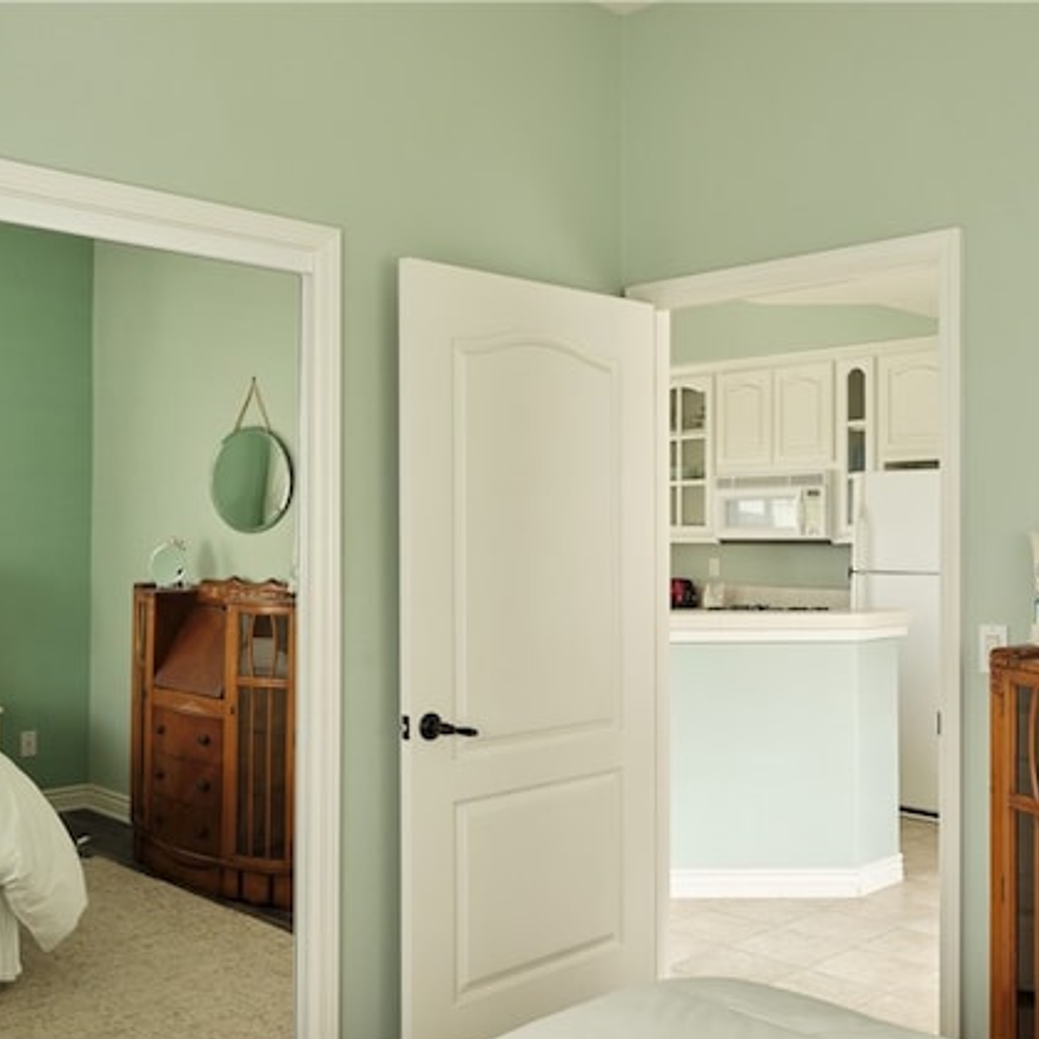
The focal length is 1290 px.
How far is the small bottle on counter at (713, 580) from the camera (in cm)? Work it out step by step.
Endpoints: (712, 556), (714, 609)
Actual size ≈ 31.4 cm
Size in the image = √((714 - 712)² + (609 - 556)²) = 53 px
Depth = focal length × actual size / size in the image = 1290 × 31.4 / 53 = 764.3 cm
